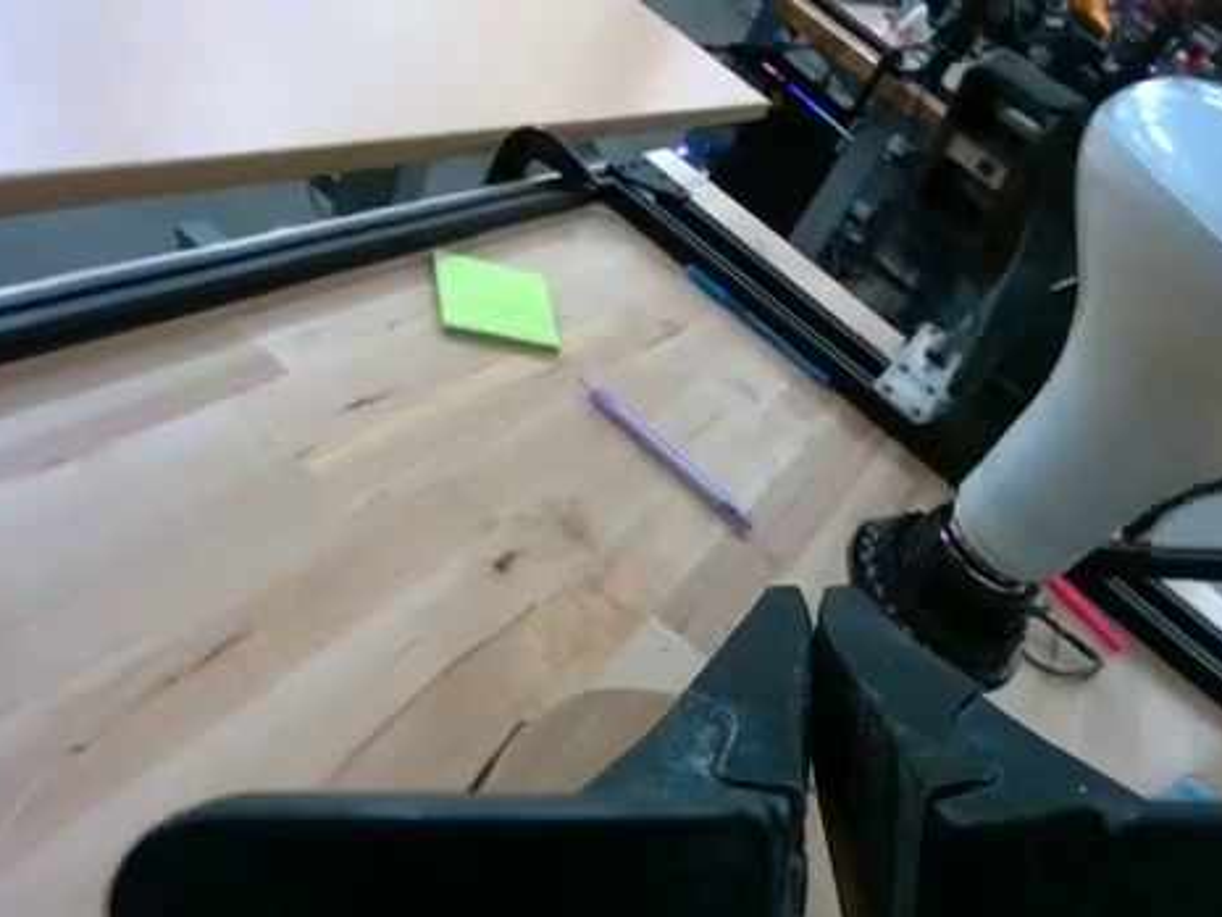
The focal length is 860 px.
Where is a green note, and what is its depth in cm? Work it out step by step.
Position in the image: (495, 298)
Opposite edges: (436, 288), (552, 312)
Size in the image = sqrt((552 - 436)**2 + (312 - 288)**2) = 118 px
Actual size ~ 7.4 cm
Distance from the camera = focal length * actual size / size in the image = 860 * 7.4 / 118 = 53.9 cm
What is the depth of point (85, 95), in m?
0.518
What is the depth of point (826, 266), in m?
2.433
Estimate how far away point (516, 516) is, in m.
0.443
